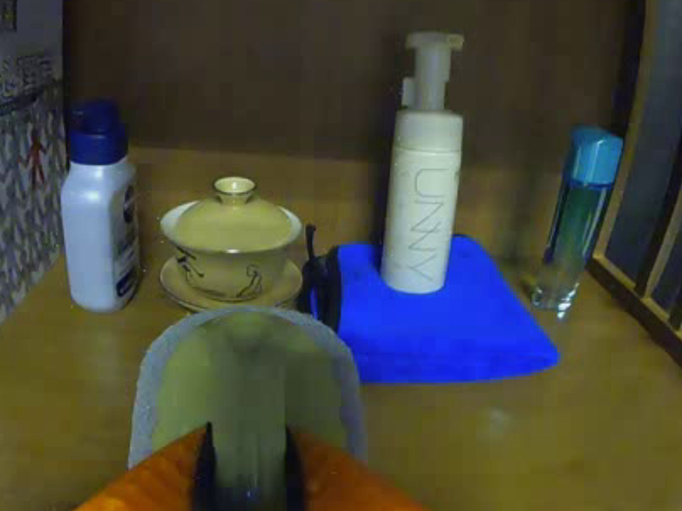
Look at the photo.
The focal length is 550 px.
Would you say the tall white pump bottle seen at x=421, y=179 lies more than 40 centimeters from where the camera is?
No.

Estimate the camera's range to the folded bright blue cloth seen at x=444, y=328. I need it in cm. Reply in plain English.
The camera is separated from the folded bright blue cloth seen at x=444, y=328 by 30.5 centimeters.

The light blue cap seen at x=595, y=161 — depth (cm)? Reply in plain English.
From the lens, the light blue cap seen at x=595, y=161 is about 31.5 centimeters away.

